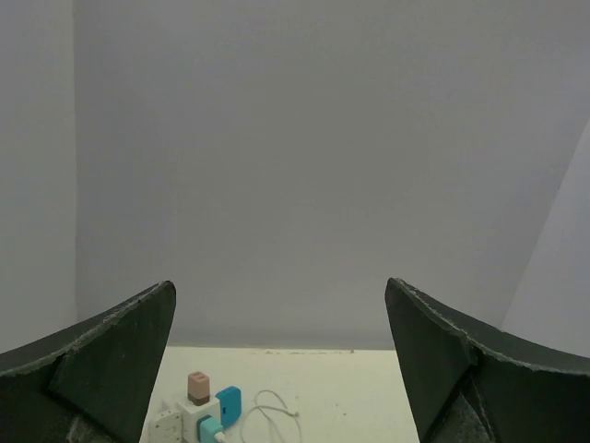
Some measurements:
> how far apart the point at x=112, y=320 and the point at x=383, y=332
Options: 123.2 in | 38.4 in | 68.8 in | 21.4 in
38.4 in
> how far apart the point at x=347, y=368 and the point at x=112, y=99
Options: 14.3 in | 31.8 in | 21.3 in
31.8 in
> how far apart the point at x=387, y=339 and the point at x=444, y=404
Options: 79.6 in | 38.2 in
38.2 in
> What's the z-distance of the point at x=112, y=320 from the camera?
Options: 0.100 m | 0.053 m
0.100 m
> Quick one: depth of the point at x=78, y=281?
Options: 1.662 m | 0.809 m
0.809 m
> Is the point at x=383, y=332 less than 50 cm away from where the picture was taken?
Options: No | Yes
No
